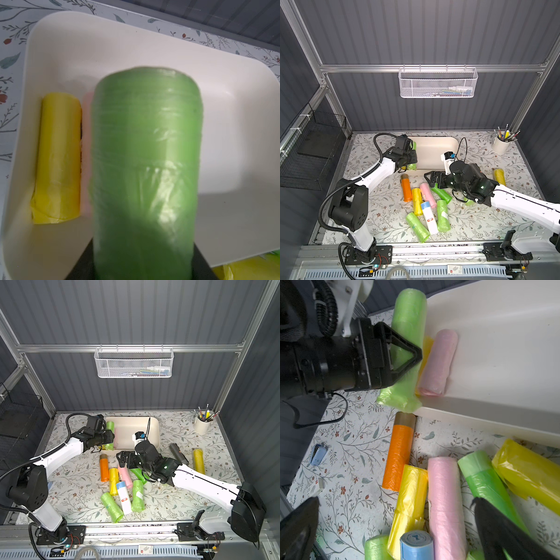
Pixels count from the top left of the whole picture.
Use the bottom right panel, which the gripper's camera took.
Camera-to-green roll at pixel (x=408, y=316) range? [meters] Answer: 0.211 meters.
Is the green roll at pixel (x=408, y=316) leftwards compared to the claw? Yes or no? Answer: No.
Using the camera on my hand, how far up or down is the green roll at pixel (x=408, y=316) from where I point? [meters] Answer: 0.106 meters up.
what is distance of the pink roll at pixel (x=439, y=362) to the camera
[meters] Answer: 0.317 meters.
